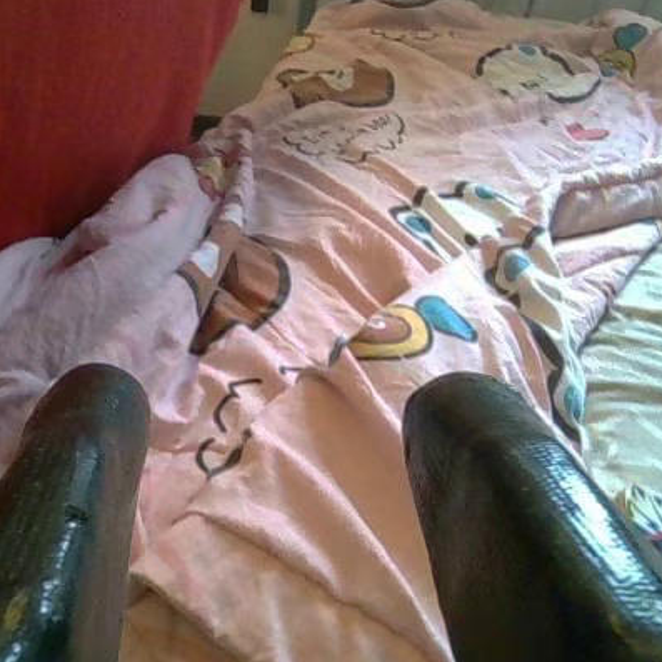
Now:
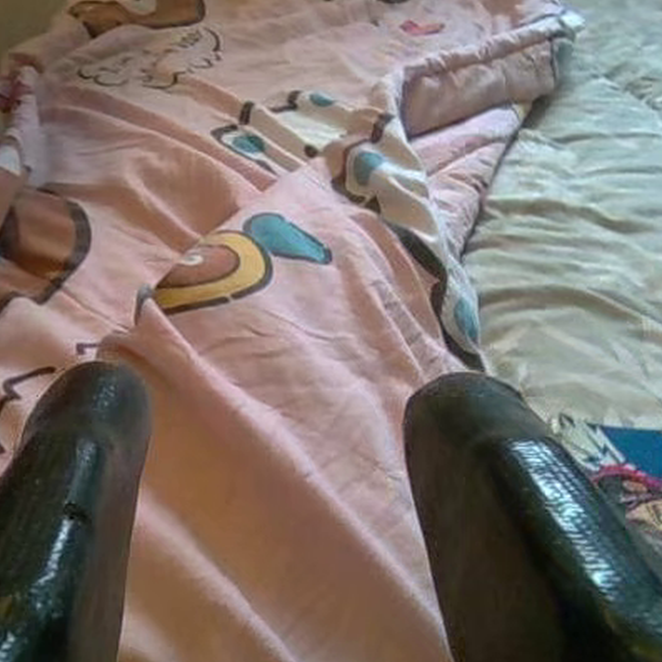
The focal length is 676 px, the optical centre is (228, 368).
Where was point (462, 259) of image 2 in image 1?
[581, 352]
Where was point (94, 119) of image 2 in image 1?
[296, 185]
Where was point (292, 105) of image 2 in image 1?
[459, 194]
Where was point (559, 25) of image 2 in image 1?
out of view
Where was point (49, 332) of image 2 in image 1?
[260, 353]
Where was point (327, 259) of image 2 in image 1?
[473, 339]
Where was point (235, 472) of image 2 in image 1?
[391, 474]
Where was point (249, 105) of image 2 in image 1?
[423, 190]
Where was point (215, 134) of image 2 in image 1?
[392, 212]
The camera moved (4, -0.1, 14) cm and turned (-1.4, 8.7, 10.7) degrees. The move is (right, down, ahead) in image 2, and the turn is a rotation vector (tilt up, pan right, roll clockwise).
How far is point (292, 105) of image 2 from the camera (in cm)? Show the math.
Same point in image 1: (459, 194)
Lens distortion: small
Without the rotation = (459, 194) rotated by (1.4, -8.7, -10.7) degrees = (315, 153)
Parallax in y = 153 - 105 = 48 px
Pixels from centre = 153 - 368 = -215 px
Depth = (focal length · move down - pixels from centre · move ahead) / parallax = (676 · (-0.1) - (-215) · 14) / 48 = (-67.6 - (-3010)) / 48 = 2942.4 / 48 = 61.3 cm
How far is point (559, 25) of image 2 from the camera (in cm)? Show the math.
Same point in image 1: out of view, so can't triangulate
Depth by eye ≈ 68.7 cm
